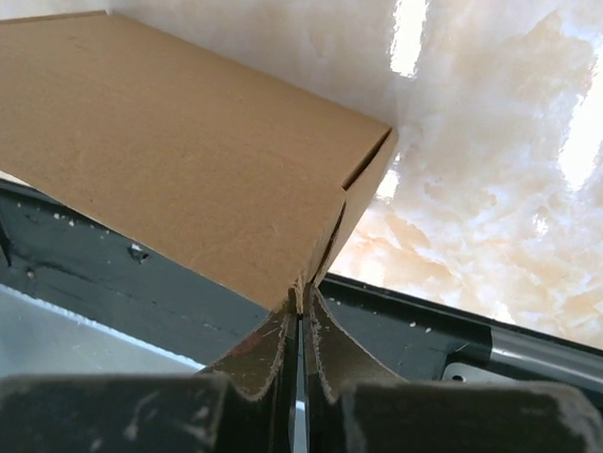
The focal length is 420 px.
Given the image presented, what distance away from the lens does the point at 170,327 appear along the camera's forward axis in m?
0.36

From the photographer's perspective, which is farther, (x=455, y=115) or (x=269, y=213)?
(x=455, y=115)

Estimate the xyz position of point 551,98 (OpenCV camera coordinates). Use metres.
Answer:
(0.109, -0.056, 0.178)

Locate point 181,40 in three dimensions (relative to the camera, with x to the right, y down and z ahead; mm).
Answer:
(-66, -103, 233)

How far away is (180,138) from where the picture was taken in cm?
15.7

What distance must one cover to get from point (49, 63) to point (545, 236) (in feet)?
0.79

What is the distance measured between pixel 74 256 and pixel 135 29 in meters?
0.22

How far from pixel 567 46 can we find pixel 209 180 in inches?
6.06

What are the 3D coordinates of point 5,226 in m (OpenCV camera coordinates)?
(-0.278, 0.000, 0.395)

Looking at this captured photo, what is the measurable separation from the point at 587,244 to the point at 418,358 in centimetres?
12.6

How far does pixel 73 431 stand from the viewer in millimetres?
31

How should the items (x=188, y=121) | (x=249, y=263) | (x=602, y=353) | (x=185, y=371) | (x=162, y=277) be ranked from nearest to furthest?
(x=249, y=263)
(x=188, y=121)
(x=602, y=353)
(x=162, y=277)
(x=185, y=371)

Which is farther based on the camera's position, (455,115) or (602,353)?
(602,353)

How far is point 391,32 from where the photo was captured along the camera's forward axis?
19.1 centimetres

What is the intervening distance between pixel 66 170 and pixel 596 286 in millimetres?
247

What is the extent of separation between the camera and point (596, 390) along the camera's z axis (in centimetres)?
23.2

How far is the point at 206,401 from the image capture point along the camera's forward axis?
1.27 inches

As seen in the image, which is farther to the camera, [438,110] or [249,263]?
[438,110]

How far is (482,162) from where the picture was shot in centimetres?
20.2

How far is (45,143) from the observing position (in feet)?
0.49

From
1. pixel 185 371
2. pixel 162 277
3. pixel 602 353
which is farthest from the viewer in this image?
pixel 185 371

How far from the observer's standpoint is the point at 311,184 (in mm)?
150

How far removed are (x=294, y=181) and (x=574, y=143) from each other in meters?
0.13
